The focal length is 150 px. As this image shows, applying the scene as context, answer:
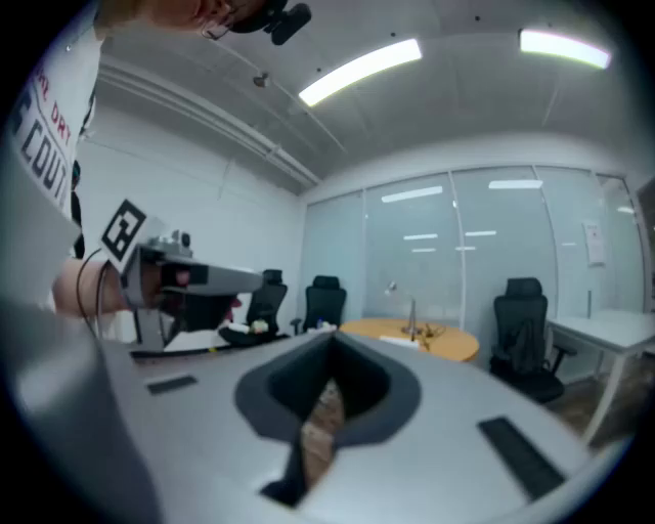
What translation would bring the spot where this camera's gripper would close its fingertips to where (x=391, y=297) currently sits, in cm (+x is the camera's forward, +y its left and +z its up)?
(149.5, -67.1, -37.3)

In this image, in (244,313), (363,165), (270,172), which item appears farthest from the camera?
(270,172)

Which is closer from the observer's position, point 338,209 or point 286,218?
point 338,209

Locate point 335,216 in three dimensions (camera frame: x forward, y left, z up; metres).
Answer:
(2.238, -0.063, 0.626)

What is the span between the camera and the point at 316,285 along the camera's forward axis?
1.940m

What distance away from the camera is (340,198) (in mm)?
2241

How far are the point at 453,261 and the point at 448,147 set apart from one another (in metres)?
1.434

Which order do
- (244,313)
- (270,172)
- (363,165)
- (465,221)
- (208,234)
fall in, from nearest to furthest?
1. (465,221)
2. (208,234)
3. (244,313)
4. (363,165)
5. (270,172)

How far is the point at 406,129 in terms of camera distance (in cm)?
174.0

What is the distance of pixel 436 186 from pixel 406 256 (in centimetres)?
88.5

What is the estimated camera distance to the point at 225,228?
1.751m

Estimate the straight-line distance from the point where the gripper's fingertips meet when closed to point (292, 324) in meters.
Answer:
1.582

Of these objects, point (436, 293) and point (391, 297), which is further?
point (391, 297)

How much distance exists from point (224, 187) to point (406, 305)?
105.98 inches

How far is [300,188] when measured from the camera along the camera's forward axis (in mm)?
2836

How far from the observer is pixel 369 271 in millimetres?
1795

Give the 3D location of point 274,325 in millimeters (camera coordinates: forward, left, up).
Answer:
(1659, 656, -789)

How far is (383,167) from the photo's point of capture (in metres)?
1.893

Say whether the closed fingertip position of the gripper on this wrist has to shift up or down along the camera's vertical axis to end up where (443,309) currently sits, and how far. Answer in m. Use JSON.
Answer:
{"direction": "down", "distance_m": 0.448}

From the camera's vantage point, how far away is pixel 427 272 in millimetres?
1428

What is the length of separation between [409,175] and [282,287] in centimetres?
207.8

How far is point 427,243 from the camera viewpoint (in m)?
1.467

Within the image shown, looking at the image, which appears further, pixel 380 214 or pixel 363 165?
pixel 363 165

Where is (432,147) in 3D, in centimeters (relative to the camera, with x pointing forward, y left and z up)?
(151.3, -130.2, 142.3)

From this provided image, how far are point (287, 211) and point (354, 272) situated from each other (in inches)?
62.43

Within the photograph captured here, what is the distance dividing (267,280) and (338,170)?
204.4 centimetres

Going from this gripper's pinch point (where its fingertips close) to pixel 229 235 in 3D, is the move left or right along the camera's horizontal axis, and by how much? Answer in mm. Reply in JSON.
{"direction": "left", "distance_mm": 1309}
